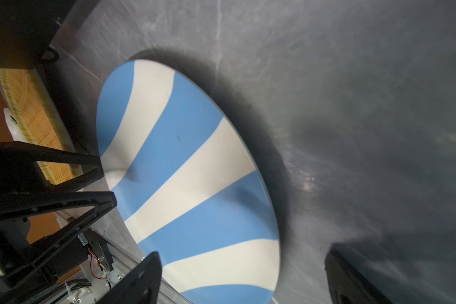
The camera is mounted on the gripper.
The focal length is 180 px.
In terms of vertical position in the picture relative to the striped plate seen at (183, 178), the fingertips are further down.
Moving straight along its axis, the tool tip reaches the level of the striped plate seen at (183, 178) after 5.6 centimetres.
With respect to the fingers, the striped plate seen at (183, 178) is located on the left.
